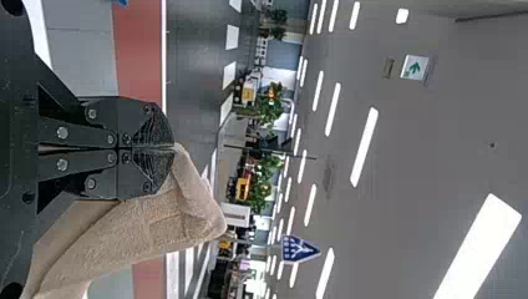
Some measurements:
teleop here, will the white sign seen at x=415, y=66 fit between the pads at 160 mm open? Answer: no
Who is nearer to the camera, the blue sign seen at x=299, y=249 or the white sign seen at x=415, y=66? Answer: white sign
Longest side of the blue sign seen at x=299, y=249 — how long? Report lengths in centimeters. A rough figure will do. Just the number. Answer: 47
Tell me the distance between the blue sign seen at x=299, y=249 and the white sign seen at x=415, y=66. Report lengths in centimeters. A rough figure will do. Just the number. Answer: 242
